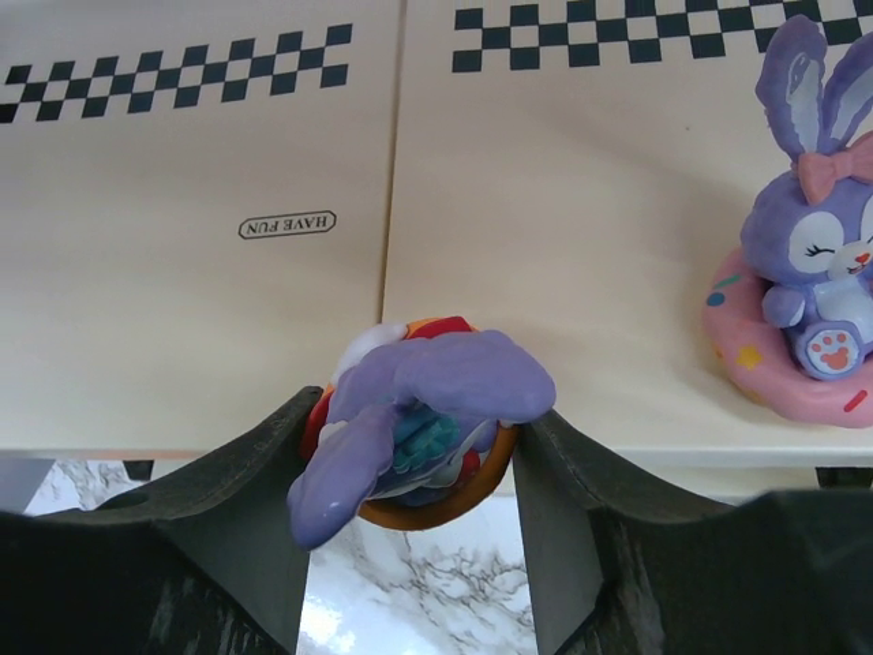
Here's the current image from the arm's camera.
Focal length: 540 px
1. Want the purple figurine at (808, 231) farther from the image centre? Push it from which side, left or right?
left
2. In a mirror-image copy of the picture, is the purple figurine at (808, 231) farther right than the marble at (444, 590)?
no
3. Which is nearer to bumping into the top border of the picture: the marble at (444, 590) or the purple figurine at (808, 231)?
the purple figurine
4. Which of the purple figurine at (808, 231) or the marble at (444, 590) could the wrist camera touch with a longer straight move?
the marble
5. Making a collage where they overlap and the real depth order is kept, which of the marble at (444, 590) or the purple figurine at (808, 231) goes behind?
the marble
